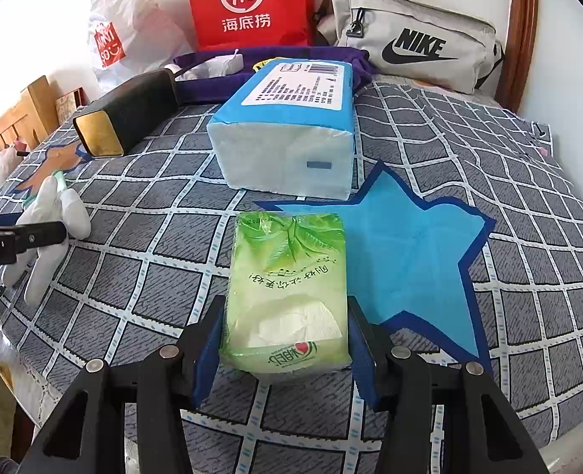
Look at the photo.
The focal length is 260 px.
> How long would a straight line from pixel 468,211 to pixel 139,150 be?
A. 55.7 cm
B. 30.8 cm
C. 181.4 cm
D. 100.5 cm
B. 30.8 cm
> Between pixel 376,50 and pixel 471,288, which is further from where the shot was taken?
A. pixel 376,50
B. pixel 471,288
A. pixel 376,50
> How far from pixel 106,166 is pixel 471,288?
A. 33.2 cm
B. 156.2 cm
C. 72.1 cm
A. 33.2 cm
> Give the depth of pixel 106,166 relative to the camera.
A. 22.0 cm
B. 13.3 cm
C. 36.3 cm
A. 22.0 cm
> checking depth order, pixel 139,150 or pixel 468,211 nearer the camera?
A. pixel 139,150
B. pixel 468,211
B. pixel 468,211
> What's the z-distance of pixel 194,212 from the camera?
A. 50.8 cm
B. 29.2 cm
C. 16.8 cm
C. 16.8 cm
